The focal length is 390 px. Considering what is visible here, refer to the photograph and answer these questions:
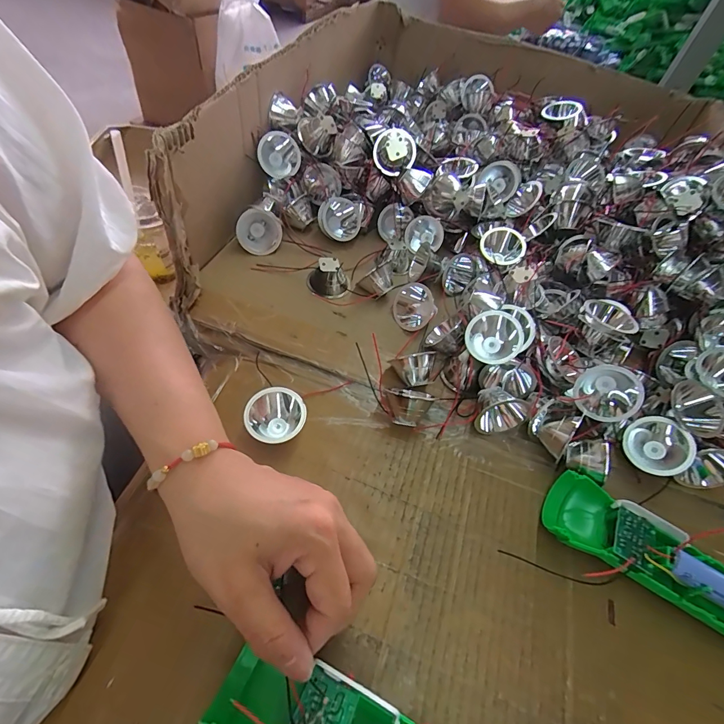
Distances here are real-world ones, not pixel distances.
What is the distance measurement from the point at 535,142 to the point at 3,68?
0.433 m

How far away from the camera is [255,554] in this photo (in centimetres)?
17.8

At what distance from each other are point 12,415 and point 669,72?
40.74 inches

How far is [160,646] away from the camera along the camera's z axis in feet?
0.699

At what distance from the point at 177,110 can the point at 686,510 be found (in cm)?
152.1

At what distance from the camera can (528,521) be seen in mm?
275

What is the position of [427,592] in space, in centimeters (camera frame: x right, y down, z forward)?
(4.1, 14.6, 24.4)

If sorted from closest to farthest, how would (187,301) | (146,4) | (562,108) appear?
(187,301)
(562,108)
(146,4)

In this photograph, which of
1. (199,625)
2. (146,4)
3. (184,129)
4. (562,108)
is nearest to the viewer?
(199,625)

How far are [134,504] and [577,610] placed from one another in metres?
0.293

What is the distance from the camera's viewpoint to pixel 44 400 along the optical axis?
17.5 cm

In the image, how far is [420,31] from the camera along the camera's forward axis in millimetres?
524

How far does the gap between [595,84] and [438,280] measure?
0.336 meters

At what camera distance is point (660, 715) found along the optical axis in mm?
214

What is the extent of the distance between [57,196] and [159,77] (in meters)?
1.288

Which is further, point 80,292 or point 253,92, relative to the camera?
point 253,92

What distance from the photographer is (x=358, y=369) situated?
32.9 cm

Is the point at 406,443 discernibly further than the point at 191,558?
Yes

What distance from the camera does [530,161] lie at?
42.3 cm

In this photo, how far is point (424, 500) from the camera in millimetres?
279

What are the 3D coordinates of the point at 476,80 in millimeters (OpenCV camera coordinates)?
(138, -339, 465)

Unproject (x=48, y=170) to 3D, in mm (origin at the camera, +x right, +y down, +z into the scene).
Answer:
(-159, -97, 196)

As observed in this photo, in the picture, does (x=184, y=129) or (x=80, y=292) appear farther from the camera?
(x=184, y=129)
